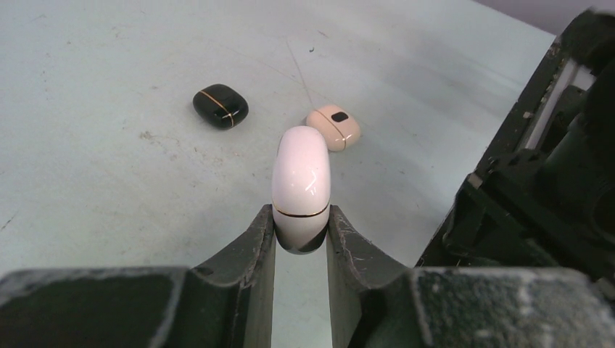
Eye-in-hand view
- lens-to-pixel column 22, row 217 distance: 24.0 cm
- pixel column 22, row 217 to pixel column 497, row 220 dist: 34.3 cm
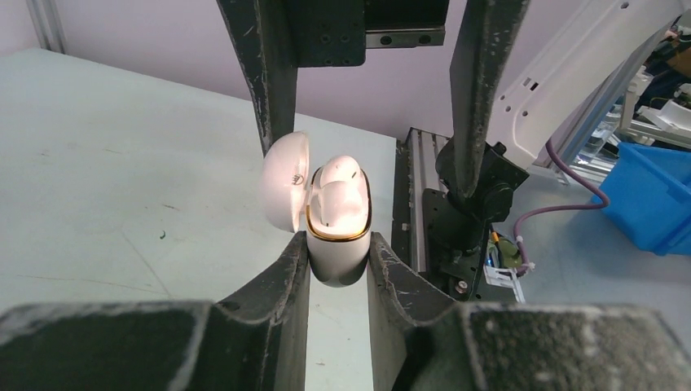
- lens-to-pixel column 92, row 127 distance: 49.8 cm
- pixel column 572, row 259 to pixel column 371, row 30 dist: 46.6 cm
